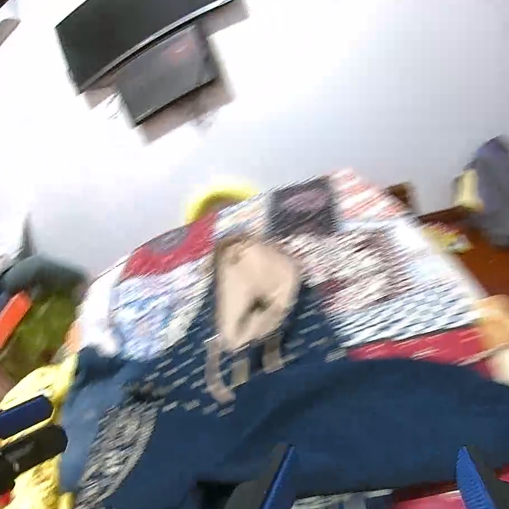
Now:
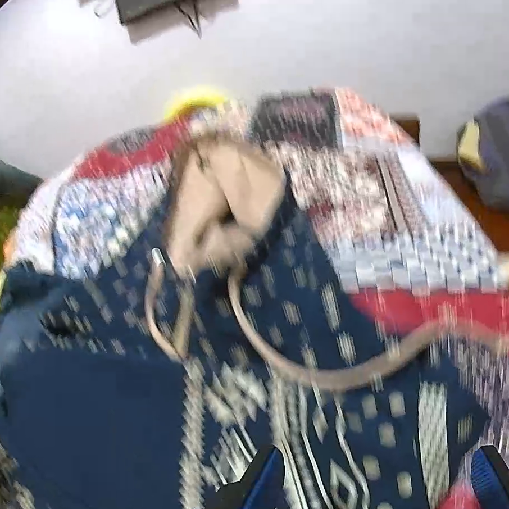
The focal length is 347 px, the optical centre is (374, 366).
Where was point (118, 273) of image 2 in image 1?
[179, 350]
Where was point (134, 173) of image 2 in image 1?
[178, 270]
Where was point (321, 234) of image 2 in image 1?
[329, 306]
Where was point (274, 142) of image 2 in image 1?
[287, 233]
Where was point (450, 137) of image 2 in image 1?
[446, 190]
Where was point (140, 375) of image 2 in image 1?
[210, 420]
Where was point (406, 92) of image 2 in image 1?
[400, 155]
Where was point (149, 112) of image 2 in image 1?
[173, 205]
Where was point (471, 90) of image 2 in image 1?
[457, 140]
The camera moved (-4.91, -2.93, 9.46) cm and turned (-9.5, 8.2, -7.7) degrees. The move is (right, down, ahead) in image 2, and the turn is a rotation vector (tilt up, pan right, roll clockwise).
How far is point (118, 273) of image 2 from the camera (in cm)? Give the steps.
Same point in image 1: (179, 350)
Lens distortion: too large to triangulate
Depth by eye ~ 25.0 cm
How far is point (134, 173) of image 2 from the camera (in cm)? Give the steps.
Same point in image 1: (178, 270)
Lens distortion: too large to triangulate
Depth by eye ~ 41.7 cm
